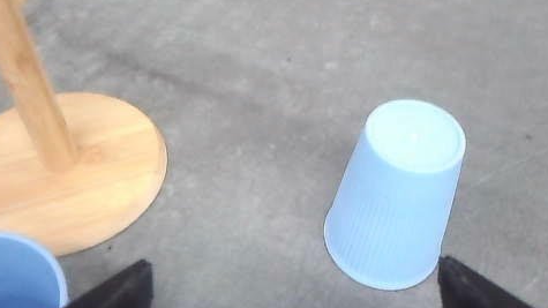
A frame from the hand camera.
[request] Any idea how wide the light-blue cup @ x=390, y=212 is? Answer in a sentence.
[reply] I'd estimate 67 mm.
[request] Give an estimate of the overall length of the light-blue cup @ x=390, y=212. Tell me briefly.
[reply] Probably 125 mm.
